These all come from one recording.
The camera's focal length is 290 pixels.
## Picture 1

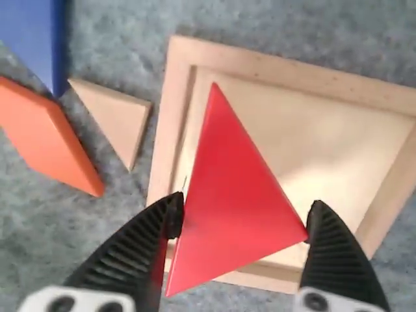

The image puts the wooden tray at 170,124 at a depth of thirteen centimetres.
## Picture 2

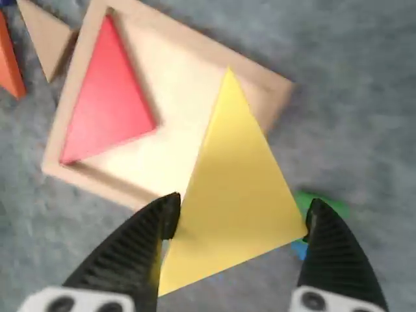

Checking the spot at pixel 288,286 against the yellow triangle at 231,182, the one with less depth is the yellow triangle at 231,182.
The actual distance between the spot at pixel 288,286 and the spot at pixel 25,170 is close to twenty-two centimetres.
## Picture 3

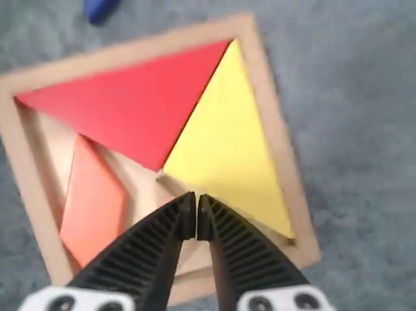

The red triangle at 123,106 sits thirteen centimetres from the camera.
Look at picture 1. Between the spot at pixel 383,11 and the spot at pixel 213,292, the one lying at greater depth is the spot at pixel 213,292.
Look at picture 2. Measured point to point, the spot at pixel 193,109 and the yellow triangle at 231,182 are nine centimetres apart.
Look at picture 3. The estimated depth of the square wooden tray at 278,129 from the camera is fourteen centimetres.
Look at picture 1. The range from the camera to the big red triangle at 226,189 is eleven centimetres.
